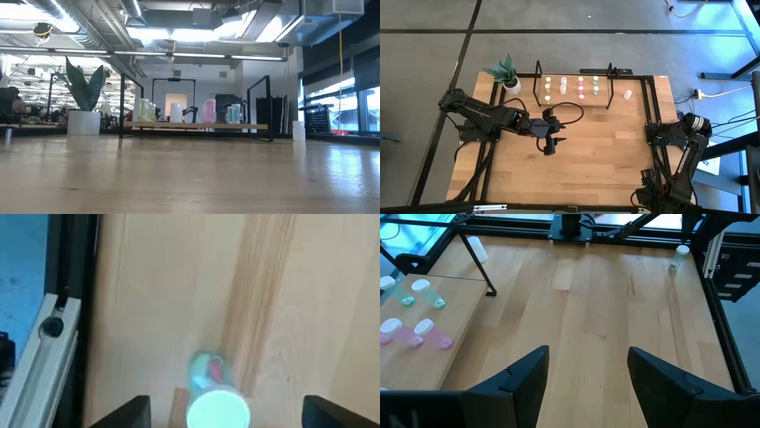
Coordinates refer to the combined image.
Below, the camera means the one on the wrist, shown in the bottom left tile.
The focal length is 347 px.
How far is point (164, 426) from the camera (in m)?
0.219
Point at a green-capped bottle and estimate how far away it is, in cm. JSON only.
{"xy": [217, 416], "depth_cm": 14.3}
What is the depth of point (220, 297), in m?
0.195
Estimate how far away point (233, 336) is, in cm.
20.2
